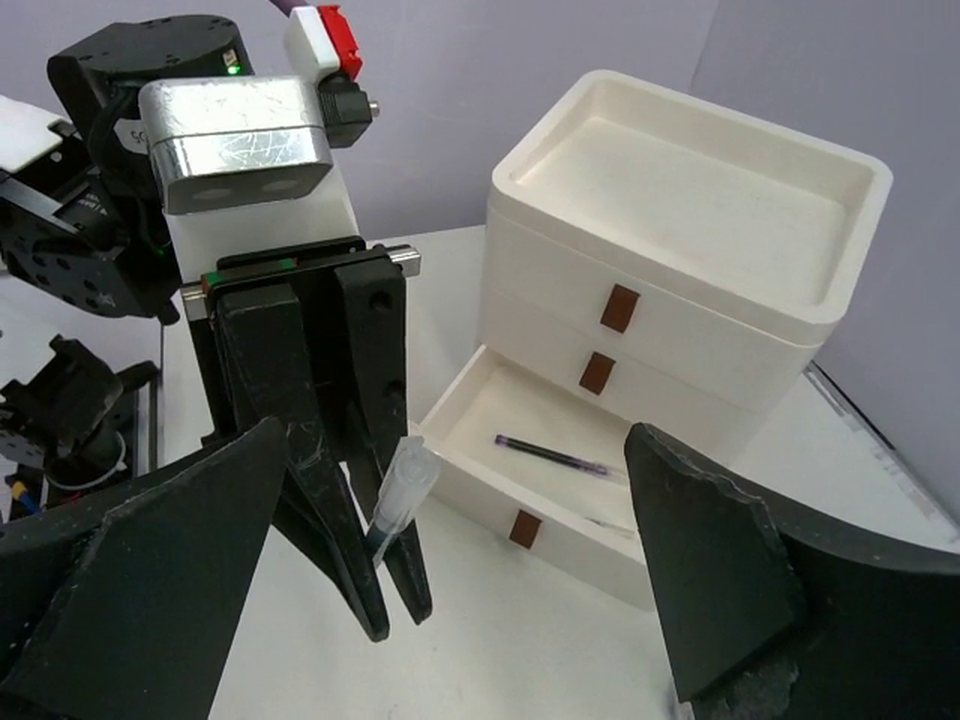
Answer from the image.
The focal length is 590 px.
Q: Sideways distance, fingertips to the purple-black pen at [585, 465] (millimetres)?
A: I'd say 108 mm right.
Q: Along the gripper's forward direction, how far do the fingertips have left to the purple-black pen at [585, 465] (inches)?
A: Approximately 8 in.
